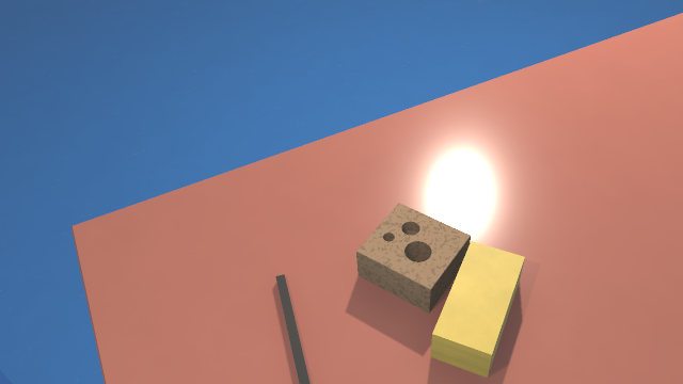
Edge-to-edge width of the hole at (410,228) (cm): 1.9
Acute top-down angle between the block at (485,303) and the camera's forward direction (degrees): 29
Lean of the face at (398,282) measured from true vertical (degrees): 0
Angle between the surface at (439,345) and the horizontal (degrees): 90
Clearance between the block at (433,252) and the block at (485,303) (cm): 0.4
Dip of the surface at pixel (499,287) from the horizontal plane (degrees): 0
